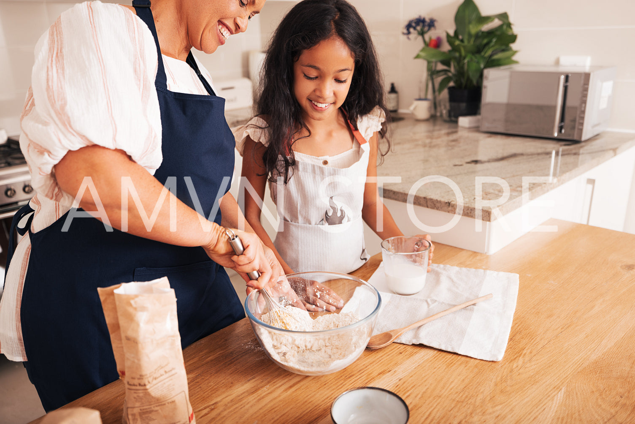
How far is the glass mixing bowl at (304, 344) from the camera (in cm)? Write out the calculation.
Endpoints: (244, 304), (381, 304)
Physical span ≈ 19.6 cm
Span in the image = 381 - 244 = 137 px
Focal length ≈ 470 px
Depth = focal length × physical span / span in the image = 470 × 19.6 / 137 = 67.2 cm
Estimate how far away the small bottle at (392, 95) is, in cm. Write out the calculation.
Endpoints: (392, 82), (392, 112)
Physical span ≈ 16.3 cm
Span in the image = 112 - 82 = 30 px
Depth = focal length × physical span / span in the image = 470 × 16.3 / 30 = 255.4 cm
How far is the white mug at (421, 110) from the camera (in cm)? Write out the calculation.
Endpoints: (408, 108), (430, 108)
Physical span ≈ 11.3 cm
Span in the image = 430 - 408 = 22 px
Depth = focal length × physical span / span in the image = 470 × 11.3 / 22 = 241.4 cm
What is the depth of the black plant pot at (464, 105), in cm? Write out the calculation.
Endpoints: (454, 86), (454, 120)
Physical span ≈ 16.2 cm
Span in the image = 120 - 86 = 34 px
Depth = focal length × physical span / span in the image = 470 × 16.2 / 34 = 223.9 cm
